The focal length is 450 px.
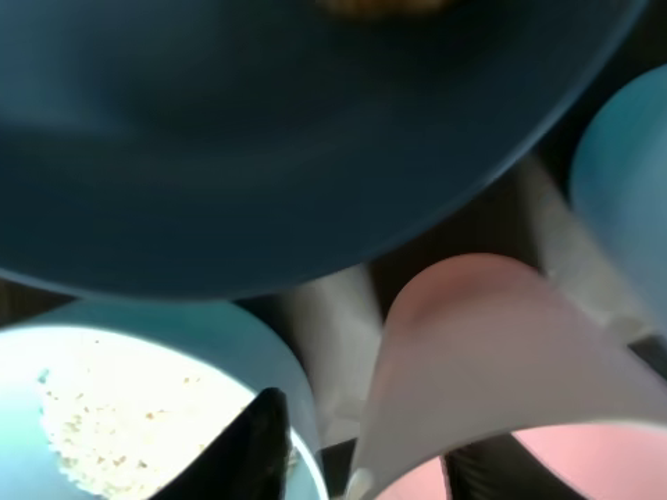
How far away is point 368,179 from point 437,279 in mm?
40

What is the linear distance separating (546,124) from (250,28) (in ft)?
0.267

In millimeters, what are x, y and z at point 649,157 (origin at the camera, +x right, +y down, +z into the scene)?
(62, -18, 83)

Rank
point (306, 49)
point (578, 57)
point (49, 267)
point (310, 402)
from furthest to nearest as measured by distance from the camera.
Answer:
point (310, 402), point (306, 49), point (49, 267), point (578, 57)

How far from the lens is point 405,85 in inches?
4.52

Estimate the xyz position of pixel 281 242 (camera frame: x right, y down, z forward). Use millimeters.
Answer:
(-11, -2, 102)

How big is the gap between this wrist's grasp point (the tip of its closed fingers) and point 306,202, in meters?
0.049

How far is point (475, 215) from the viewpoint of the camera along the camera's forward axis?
133 millimetres

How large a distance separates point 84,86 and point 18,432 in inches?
4.44

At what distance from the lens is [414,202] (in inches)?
3.58

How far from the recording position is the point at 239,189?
11.8 centimetres

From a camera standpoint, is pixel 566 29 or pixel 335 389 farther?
pixel 335 389

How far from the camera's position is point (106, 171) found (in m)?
0.121

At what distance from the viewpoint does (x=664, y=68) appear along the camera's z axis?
0.107m

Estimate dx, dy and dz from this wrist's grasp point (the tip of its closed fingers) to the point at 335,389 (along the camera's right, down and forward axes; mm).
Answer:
(-4, 17, 68)

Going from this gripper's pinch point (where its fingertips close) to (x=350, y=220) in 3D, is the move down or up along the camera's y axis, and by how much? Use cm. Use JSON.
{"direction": "up", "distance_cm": 4.0}

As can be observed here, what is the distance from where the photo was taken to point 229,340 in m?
0.121

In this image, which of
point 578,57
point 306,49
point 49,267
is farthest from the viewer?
point 306,49

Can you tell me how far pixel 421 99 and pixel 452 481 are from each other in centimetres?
8.3

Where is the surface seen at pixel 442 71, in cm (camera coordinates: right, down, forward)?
(2.6, -4.3, 10.7)

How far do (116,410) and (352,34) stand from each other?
0.145 meters

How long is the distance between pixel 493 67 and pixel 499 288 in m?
0.052

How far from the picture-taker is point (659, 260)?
74 millimetres

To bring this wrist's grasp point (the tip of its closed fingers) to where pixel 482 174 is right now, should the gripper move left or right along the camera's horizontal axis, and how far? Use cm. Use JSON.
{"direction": "right", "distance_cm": 2.2}

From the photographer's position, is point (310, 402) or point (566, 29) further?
point (310, 402)

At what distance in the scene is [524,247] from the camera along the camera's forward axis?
0.136 m
